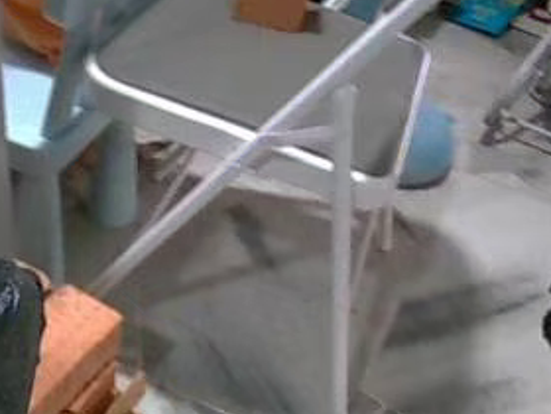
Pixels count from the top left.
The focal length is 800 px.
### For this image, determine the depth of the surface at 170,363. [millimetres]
1130 mm.

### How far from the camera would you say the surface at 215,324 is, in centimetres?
120.7 cm.

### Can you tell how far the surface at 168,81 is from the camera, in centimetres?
92.7 cm.

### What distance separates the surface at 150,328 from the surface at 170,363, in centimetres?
7.2 cm.

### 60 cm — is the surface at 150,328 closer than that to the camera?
No.

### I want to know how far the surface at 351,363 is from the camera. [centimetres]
120.0 cm.

